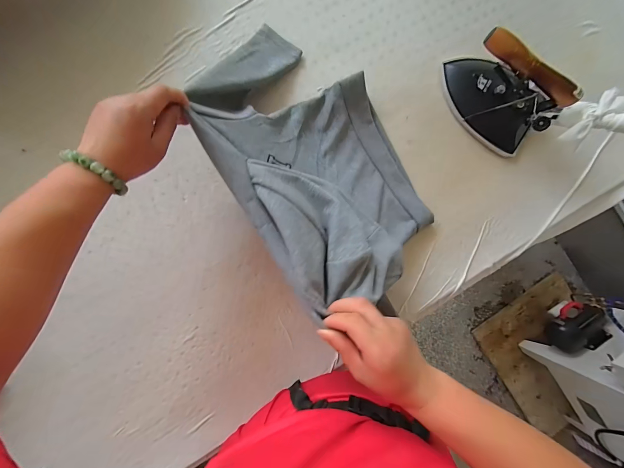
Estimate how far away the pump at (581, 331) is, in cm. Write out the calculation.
Edge pixels: (545, 336), (611, 336)
Real size ≈ 28.2 cm
Size in the image = 611 − 545 = 66 px
Focal length ≈ 280 px
Distance from the camera = focal length × real size / size in the image = 280 × 28.2 / 66 = 119.6 cm
